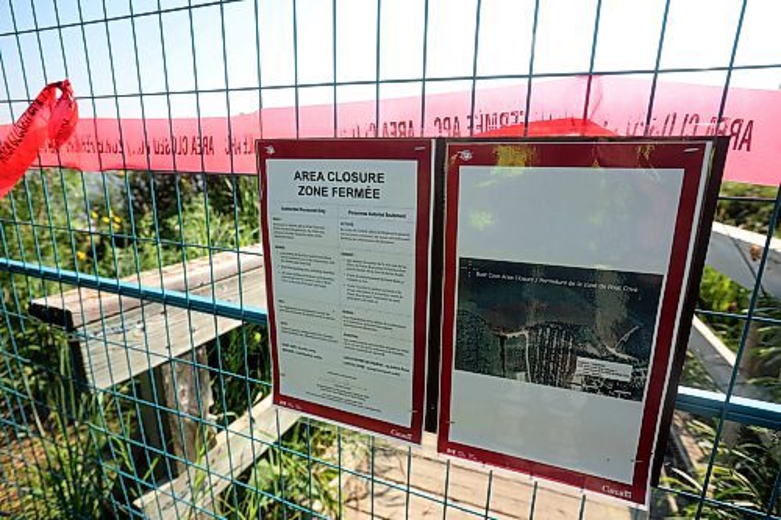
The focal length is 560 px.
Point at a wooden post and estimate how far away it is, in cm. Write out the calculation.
Location: (188, 403)
Edges: (185, 472), (188, 353)
Span in the image = √((188 − 185)² + (472 − 353)²) = 119 px
Actual span ≈ 29.0 cm
Depth = focal length × actual span ÷ span in the image = 560 × 29.0 ÷ 119 = 136.5 cm
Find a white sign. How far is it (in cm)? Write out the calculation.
Location: (349, 281)
Edges: (339, 144), (364, 428)
Span in the image = √((364 − 339)² + (428 − 144)²) = 285 px
Actual span ≈ 44.1 cm
Depth = focal length × actual span ÷ span in the image = 560 × 44.1 ÷ 285 = 86.7 cm
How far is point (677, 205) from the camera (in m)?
0.669
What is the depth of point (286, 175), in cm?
86.6
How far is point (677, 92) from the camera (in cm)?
68.4
